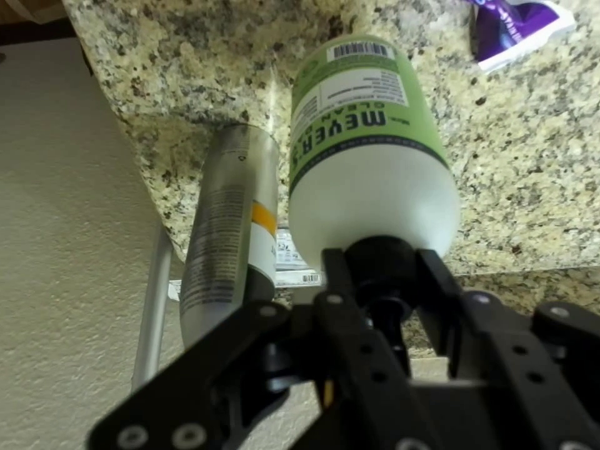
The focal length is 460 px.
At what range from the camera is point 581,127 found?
1.056 feet

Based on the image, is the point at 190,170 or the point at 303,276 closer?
the point at 190,170

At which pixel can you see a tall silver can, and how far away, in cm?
(225, 232), 26.1 cm

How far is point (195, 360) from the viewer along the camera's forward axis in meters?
0.100

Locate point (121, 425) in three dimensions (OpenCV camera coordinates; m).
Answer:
(-0.032, 0.036, 0.082)

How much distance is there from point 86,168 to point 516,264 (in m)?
0.579

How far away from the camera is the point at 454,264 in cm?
42.6

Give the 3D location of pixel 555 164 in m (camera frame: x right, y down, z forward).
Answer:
(0.191, -0.046, 0.344)

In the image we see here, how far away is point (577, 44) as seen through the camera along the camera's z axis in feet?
0.921

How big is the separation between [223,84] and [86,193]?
407mm

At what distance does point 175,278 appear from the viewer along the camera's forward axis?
444mm

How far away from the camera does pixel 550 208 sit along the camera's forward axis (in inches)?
14.80

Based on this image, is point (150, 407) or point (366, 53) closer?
point (150, 407)

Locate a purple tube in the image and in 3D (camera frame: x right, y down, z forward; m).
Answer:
[506, 31], at (0.115, -0.108, 0.256)

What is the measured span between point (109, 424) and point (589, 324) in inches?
4.39

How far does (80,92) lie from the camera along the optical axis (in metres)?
0.825

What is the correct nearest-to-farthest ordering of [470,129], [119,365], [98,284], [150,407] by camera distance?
[150,407] < [470,129] < [119,365] < [98,284]

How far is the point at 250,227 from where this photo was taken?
0.870ft

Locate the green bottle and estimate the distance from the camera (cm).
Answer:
[370, 175], 16.2 cm

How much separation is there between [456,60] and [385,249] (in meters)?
0.188
